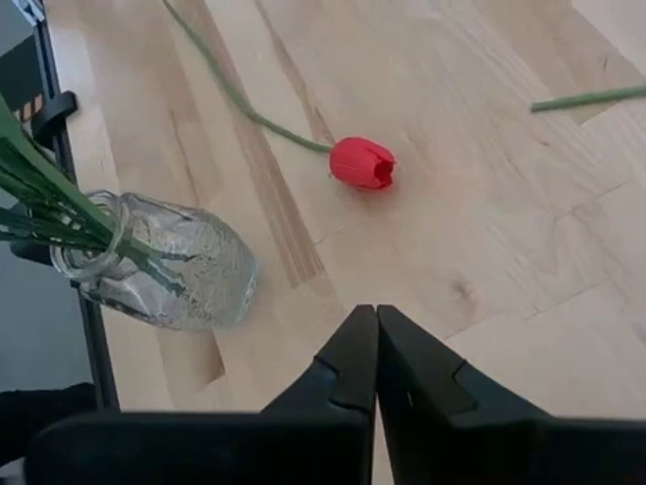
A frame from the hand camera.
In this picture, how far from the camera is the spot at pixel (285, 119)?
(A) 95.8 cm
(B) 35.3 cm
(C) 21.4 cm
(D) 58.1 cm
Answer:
B
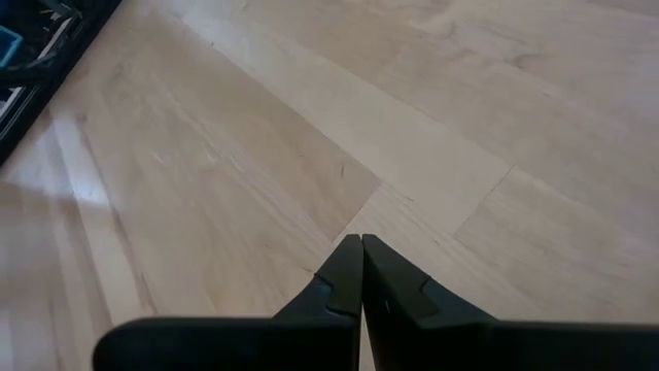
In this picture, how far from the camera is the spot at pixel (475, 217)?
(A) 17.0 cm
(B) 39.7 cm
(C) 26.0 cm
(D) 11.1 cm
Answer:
A
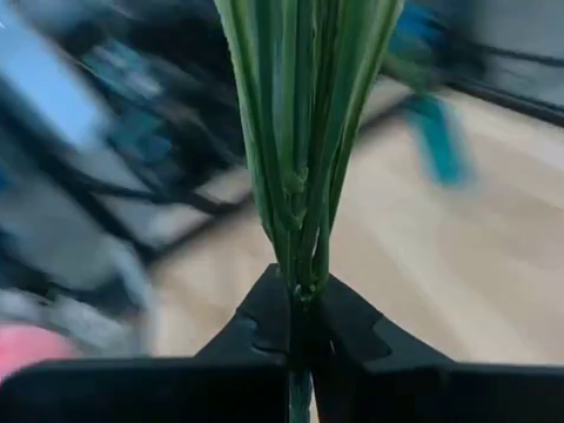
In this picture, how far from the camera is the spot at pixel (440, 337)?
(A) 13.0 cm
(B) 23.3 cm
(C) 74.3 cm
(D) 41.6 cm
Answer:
D
